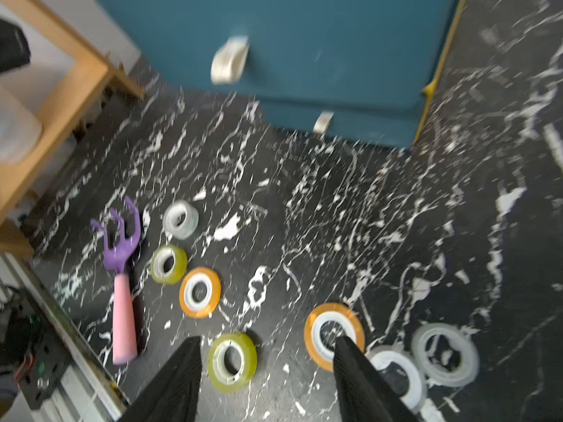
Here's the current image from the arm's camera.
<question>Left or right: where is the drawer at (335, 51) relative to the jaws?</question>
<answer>Right</answer>
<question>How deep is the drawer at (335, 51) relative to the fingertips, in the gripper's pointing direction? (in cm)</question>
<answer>6.3 cm</answer>
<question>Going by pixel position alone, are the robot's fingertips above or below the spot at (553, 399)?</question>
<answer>Above</answer>
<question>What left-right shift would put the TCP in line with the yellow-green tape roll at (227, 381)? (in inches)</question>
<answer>Left 1.6 in</answer>
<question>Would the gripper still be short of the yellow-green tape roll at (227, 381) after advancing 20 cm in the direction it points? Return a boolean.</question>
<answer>False</answer>
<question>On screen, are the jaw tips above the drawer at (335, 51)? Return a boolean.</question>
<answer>False</answer>
